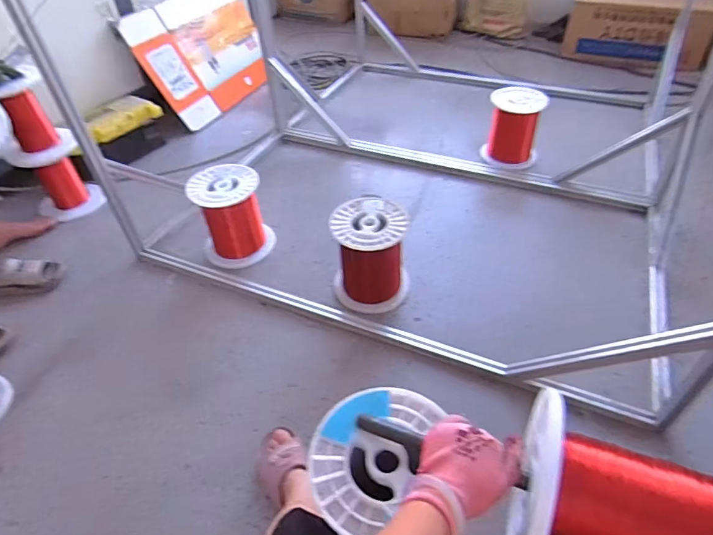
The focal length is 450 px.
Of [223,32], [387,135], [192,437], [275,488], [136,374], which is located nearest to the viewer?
[275,488]

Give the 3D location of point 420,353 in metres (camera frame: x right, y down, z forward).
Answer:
(0.158, 0.210, 1.112)

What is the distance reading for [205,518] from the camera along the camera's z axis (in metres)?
0.885

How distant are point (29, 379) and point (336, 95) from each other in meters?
1.602

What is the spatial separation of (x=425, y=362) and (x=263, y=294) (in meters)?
0.486

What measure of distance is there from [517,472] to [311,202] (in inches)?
48.29

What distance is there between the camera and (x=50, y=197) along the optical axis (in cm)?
156.3

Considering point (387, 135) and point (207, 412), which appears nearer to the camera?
point (207, 412)

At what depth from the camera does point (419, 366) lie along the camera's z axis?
108.1 cm

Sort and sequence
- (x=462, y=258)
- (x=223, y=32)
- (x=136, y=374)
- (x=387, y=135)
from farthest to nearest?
(x=223, y=32), (x=387, y=135), (x=462, y=258), (x=136, y=374)

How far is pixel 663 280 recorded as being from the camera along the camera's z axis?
1174 millimetres

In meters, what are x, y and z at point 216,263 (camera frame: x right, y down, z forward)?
(-0.416, -0.014, 1.366)

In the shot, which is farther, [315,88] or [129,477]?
[315,88]

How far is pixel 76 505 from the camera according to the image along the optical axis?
933 mm

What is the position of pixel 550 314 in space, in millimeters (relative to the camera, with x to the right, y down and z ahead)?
(520, 125, 1193)

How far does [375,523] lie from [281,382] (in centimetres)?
64.2

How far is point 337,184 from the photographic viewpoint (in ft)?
5.397

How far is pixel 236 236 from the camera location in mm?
1340

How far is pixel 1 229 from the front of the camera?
1.428 metres

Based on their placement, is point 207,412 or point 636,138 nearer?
point 207,412

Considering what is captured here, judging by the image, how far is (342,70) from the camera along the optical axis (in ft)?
7.394

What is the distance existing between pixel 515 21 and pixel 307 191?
5.878 feet

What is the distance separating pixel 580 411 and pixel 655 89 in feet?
4.822
